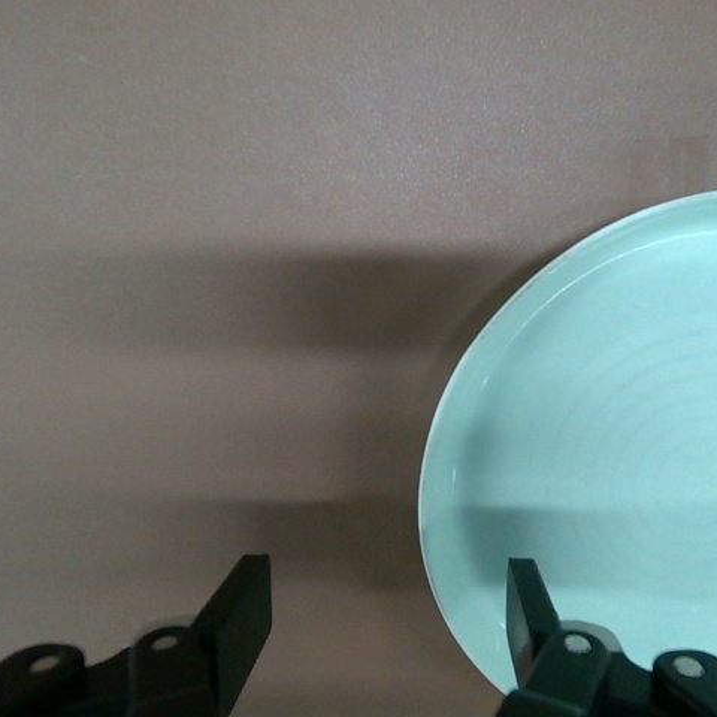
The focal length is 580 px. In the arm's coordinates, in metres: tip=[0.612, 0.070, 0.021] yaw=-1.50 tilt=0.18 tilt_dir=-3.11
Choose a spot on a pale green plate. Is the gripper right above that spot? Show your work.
Pale green plate: pixel (666, 426)
Spot straight below the gripper: (393, 529)
Error right in the image: about 0.088 m
Error up in the image: about 0.034 m
Image right, in the arm's axes = (cos(yaw), sin(yaw)) = (cos(-1.50), sin(-1.50)) = (0.071, -0.997)
Image up, in the arm's axes = (-sin(yaw), cos(yaw)) = (0.997, 0.071)
Move = error right * image right + error up * image up = 0.088 * (0.071, -0.997) + 0.034 * (0.997, 0.071) = (0.040, -0.085) m
New position = tip + move = (0.612, 0.070) + (0.040, -0.085) = (0.652, -0.015) m
Distance to move = sqrt(0.040^2 + (-0.085)^2) = 0.094 m
Lined up (within 0.02 m)? 0.094 >= 0.02, so no
